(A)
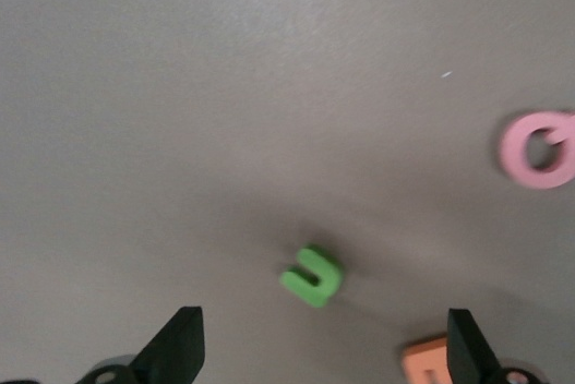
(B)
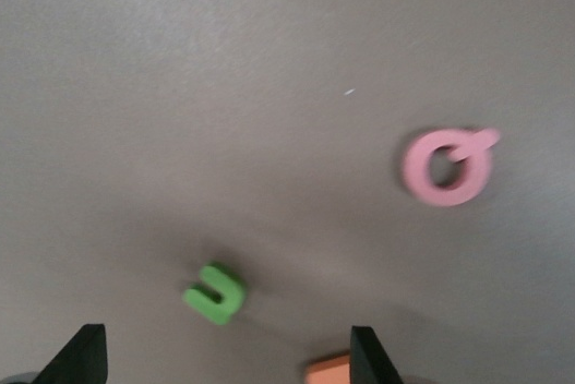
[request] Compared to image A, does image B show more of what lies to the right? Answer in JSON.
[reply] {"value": "yes"}
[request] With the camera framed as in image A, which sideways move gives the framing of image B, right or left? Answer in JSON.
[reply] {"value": "right"}
